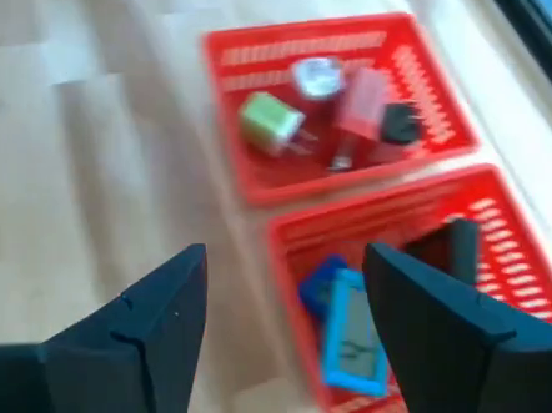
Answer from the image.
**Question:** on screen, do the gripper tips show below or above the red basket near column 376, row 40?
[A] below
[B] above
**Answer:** A

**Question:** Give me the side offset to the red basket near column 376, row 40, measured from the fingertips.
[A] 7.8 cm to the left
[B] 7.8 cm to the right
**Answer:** B

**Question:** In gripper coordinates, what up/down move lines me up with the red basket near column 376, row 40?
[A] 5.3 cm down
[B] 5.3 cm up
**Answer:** B

